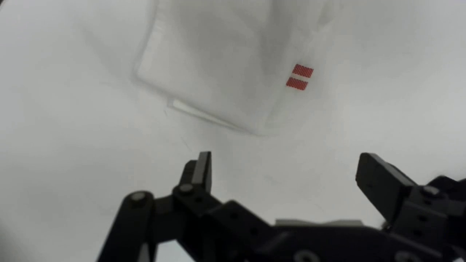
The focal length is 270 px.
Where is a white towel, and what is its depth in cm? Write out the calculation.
Pixel: (227, 46)
Edges: (154, 21), (294, 68)
Apparent span = √((294 − 154)² + (68 − 21)²) = 148 px
Real span ≈ 14.9 cm
Distance from the camera = focal length × real span / apparent span = 270 × 14.9 / 148 = 27.2 cm
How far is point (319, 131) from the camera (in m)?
0.326
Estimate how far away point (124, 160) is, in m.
0.328
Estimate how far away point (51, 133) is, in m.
0.304
